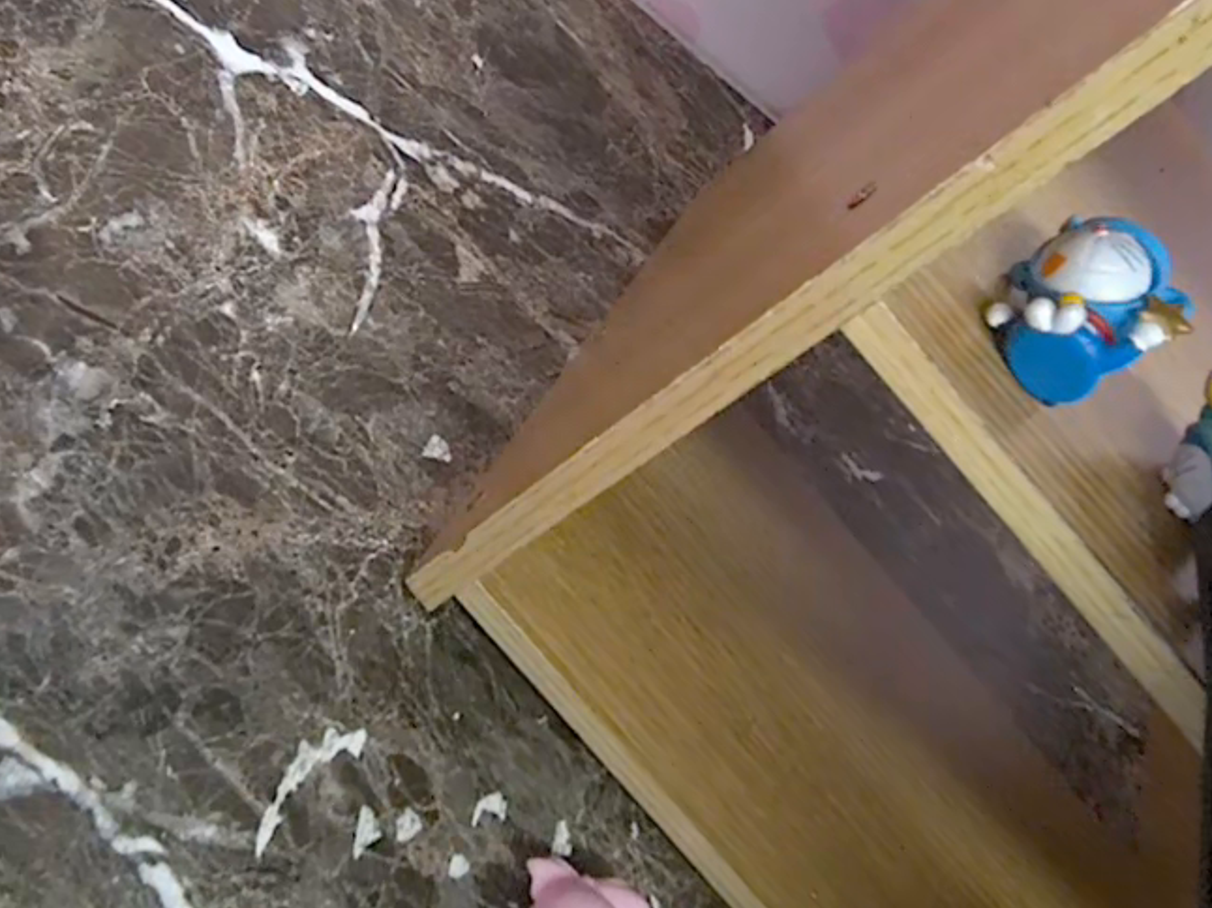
[request] real length of the blue-white toy located at x=1092, y=301, in metres? Format: JSON
[reply] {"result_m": 0.044}
[request] Please tell me the depth of the blue-white toy located at x=1092, y=301 as seen from the camera. Give it in metres. Format: JSON
[reply] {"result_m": 0.277}
